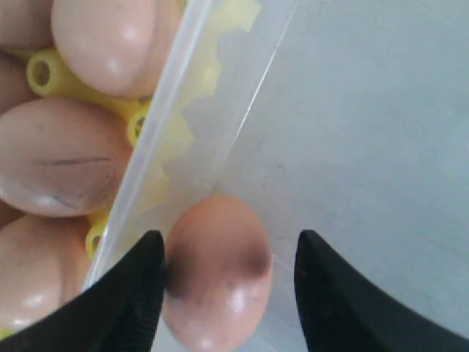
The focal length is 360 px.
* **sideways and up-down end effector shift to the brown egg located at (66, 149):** left: 5 centimeters, then up: 4 centimeters
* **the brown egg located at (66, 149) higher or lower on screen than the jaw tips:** higher
